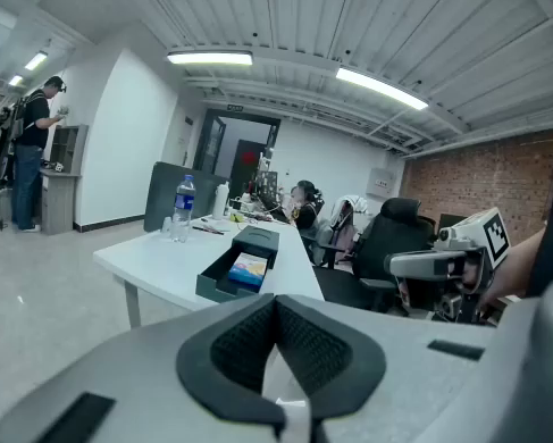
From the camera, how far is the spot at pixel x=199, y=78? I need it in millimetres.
Somewhere near 2379 mm.
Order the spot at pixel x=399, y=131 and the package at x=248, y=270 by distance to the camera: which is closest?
It looks like the package at x=248, y=270 is nearer.
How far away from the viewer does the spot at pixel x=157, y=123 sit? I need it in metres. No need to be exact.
The depth is 2.27 m.
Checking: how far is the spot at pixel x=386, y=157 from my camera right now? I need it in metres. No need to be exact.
Its depth is about 3.64 m.
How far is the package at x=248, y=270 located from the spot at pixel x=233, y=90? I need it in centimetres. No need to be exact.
Straight line: 377 cm.
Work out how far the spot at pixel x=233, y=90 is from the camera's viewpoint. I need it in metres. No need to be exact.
Maybe 2.86 m.
